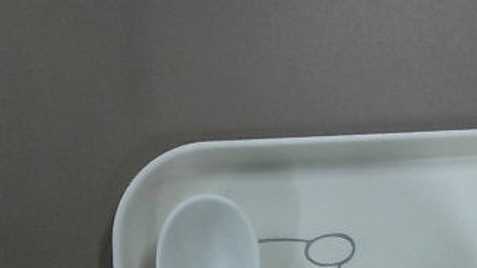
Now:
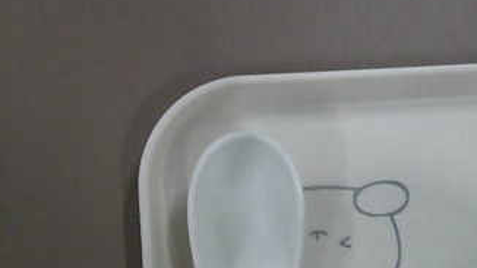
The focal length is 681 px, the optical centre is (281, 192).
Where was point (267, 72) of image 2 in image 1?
[230, 135]
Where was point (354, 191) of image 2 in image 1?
[306, 243]
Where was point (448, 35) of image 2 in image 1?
[393, 103]
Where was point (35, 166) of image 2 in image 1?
[19, 220]
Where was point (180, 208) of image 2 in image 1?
[149, 263]
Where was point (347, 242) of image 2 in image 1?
out of view
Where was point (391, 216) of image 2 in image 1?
[339, 265]
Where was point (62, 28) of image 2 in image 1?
[45, 94]
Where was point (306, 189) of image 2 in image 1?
[261, 241]
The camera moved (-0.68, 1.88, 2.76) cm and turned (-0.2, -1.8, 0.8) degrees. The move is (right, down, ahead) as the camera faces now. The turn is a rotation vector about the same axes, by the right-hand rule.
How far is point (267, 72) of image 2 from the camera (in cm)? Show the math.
In image 1: (230, 135)
Lens distortion: small
Corrected for the turn = (230, 135) rotated by (0.2, 1.8, -0.8) degrees = (251, 133)
Parallax in y = 133 - 72 = 61 px
Pixels from centre = 133 - 192 = -59 px
Depth = (focal length * move down - pixels from centre * move ahead) / parallax = (681 * 1.88 - (-59) * 2.76) / 61 = (1280.28 - (-162.84)) / 61 = 1443.12 / 61 = 23.7 cm
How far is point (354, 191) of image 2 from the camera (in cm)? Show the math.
In image 1: (306, 243)
Lens distortion: small
Corrected for the turn = (306, 243) rotated by (0.2, 1.8, -0.8) degrees = (328, 240)
Parallax in y = 240 - 191 = 49 px
Pixels from centre = 240 - 192 = 48 px
Depth = (focal length * move down - pixels from centre * move ahead) / parallax = (681 * 1.88 - 48 * 2.76) / 49 = (1280.28 - 132.48) / 49 = 1147.8 / 49 = 23.4 cm
